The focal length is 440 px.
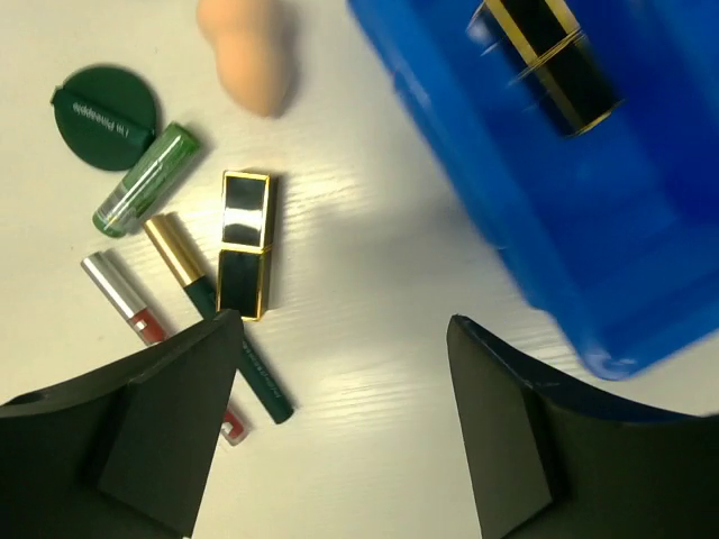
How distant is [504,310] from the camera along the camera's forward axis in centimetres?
23.7

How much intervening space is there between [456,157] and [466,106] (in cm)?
1.6

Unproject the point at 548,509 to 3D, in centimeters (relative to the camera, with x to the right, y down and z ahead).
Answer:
(3.1, 3.9, 7.2)

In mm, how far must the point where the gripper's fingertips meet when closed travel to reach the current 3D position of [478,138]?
76

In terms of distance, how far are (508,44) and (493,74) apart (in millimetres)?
15

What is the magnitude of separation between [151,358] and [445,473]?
0.691ft

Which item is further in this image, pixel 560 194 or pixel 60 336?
pixel 60 336

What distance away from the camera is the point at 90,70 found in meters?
0.218

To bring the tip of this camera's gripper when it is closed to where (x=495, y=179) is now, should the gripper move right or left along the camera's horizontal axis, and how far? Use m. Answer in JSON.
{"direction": "right", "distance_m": 0.052}

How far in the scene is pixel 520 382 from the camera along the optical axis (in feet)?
0.286

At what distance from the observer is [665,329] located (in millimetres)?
152

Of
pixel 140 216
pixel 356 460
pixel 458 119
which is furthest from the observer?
pixel 356 460

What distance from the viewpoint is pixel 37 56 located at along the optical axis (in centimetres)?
22.4

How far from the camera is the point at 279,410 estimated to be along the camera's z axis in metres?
0.245

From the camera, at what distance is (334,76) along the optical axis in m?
0.218

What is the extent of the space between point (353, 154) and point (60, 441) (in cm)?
18.8

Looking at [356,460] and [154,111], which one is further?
[356,460]

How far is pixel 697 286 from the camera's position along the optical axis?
0.162 metres

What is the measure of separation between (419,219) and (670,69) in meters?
0.121

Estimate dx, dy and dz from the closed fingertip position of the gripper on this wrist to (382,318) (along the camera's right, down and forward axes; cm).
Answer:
(1.9, 0.8, 9.2)

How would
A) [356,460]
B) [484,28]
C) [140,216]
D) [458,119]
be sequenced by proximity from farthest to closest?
1. [356,460]
2. [140,216]
3. [484,28]
4. [458,119]

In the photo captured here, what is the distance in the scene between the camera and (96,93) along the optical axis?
218 millimetres

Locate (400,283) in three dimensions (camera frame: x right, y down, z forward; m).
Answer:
(0.022, 0.005, 0.237)

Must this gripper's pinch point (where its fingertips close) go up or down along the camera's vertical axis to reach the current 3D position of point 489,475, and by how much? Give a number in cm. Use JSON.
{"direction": "down", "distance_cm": 3.1}

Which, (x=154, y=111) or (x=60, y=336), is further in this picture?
(x=60, y=336)

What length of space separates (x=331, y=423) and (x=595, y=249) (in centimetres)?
17.2

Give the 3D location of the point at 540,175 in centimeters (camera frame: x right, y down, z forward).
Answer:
(9.0, -4.9, 21.8)
